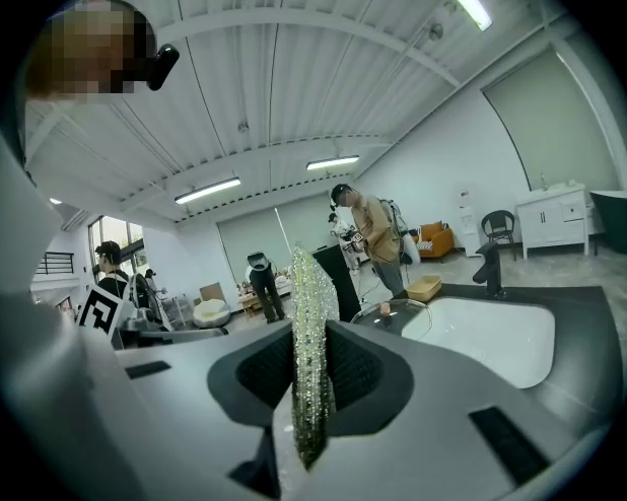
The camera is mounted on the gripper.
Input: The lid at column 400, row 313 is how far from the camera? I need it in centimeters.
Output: Approx. 53.9 centimeters.
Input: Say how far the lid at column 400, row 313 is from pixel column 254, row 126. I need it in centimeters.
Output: Approx. 262.5 centimeters.
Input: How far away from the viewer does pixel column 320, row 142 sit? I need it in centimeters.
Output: Approx. 252.5 centimeters.
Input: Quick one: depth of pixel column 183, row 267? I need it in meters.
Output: Approx. 3.481 meters.
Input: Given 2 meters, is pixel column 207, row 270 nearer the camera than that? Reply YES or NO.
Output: NO.
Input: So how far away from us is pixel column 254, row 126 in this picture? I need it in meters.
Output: Approx. 1.717 meters.
